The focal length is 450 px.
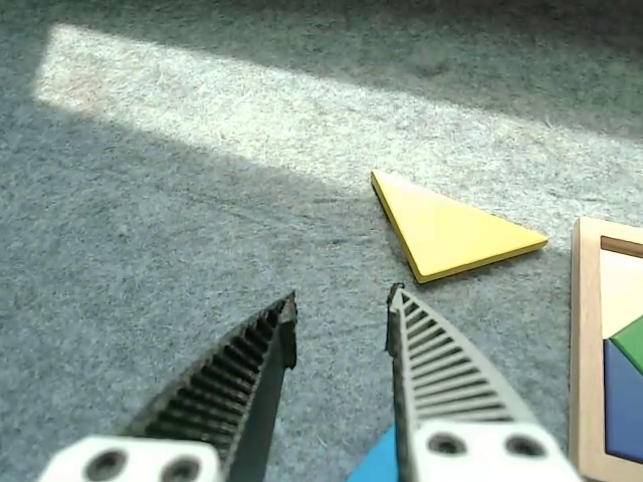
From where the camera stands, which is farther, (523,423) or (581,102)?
(581,102)

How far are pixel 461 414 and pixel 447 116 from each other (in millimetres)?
226

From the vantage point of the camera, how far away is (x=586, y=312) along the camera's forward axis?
20.3 cm

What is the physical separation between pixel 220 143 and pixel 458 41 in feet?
0.588

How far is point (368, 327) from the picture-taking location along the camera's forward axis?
0.208 m

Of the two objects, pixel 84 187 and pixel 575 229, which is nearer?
pixel 575 229

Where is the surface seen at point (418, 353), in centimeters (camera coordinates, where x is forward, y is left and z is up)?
(10.3, -2.2, -2.6)

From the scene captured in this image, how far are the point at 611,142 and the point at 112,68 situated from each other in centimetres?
31.5

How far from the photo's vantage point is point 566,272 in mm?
222

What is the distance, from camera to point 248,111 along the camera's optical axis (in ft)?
0.921

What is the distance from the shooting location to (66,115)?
0.280 metres

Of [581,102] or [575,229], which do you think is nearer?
[575,229]

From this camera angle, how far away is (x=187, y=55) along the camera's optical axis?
0.308m

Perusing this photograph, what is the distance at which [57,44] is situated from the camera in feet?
1.036

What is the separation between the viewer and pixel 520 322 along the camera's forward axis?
20.9 cm

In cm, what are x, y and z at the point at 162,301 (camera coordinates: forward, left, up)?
(21.6, 7.5, -2.9)

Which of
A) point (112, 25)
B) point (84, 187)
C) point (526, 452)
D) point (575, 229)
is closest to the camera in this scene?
point (526, 452)

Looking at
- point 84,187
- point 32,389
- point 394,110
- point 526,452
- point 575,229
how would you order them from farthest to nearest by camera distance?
point 394,110 > point 84,187 > point 575,229 > point 32,389 > point 526,452

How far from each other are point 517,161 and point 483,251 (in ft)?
0.239

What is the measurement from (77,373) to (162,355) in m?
0.036

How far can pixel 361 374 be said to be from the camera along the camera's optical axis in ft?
0.648

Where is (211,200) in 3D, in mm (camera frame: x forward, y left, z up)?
(246, 60, 22)

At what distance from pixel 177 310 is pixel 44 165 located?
12.6 cm
